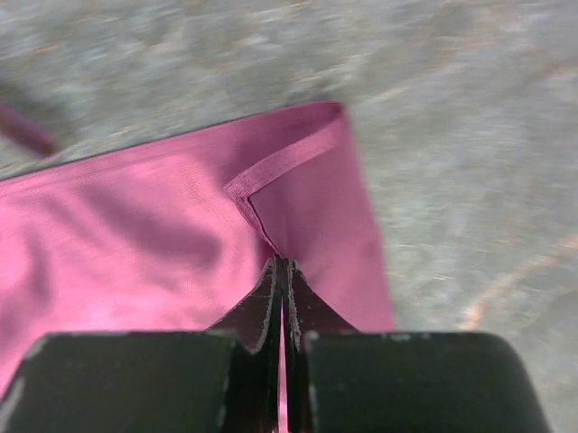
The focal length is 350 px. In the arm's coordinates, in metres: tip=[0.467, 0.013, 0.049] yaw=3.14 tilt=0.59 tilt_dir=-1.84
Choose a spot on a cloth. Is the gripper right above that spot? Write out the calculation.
Cloth: at (151, 236)
Going straight down, the gripper lands at: (272, 241)
Error right in the image: about -0.058 m
Error up in the image: about 0.006 m
Image right, in the arm's axes = (cos(yaw), sin(yaw)) = (cos(3.14), sin(3.14)) = (-1.000, 0.002)
Image up, in the arm's axes = (-sin(yaw), cos(yaw)) = (-0.002, -1.000)
Move = error right * image right + error up * image up = -0.058 * (-1.000, 0.002) + 0.006 * (-0.002, -1.000) = (0.058, -0.006) m
New position = tip + move = (0.467, 0.013) + (0.058, -0.006) = (0.525, 0.007) m
Length of the move = sqrt(0.058^2 + (-0.006)^2) = 0.058 m
Lined up (within 0.02 m)? 0.058 >= 0.02, so no
